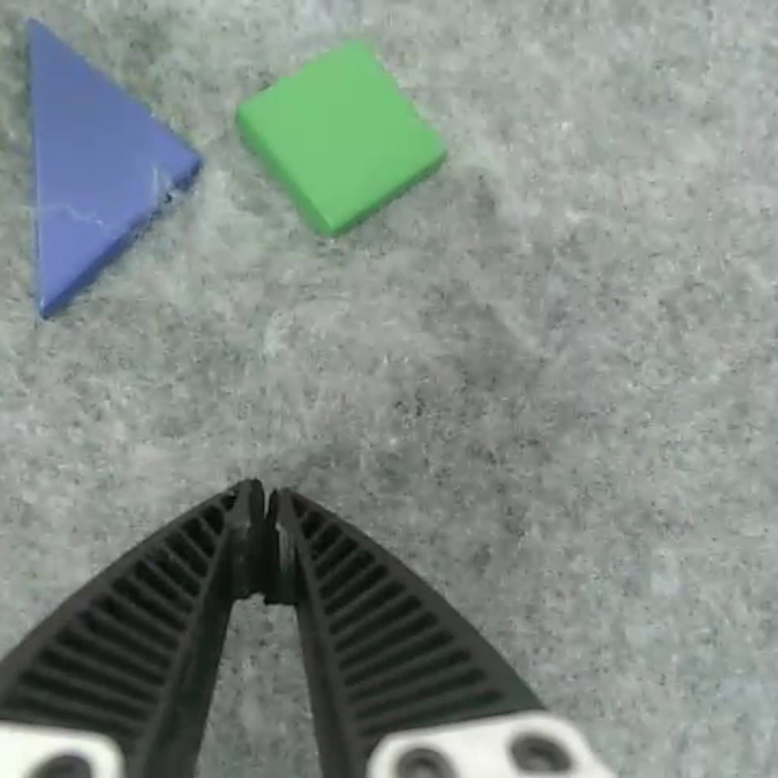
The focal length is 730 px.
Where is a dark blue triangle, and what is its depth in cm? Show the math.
Location: (94, 162)
Endpoints: (34, 168), (200, 163)
Apparent size = sqrt((200 - 34)^2 + (168 - 163)^2) = 166 px
Real size ≈ 3.5 cm
Distance = focal length * real size / apparent size = 730 * 3.5 / 166 = 15.4 cm
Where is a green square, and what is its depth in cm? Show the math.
Location: (342, 135)
Endpoints: (292, 75), (390, 199)
Apparent size = sqrt((390 - 292)^2 + (199 - 75)^2) = 158 px
Real size ≈ 3.8 cm
Distance = focal length * real size / apparent size = 730 * 3.8 / 158 = 17.6 cm
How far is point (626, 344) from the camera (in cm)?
18.4
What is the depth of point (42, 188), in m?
0.16
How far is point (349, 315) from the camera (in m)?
0.17
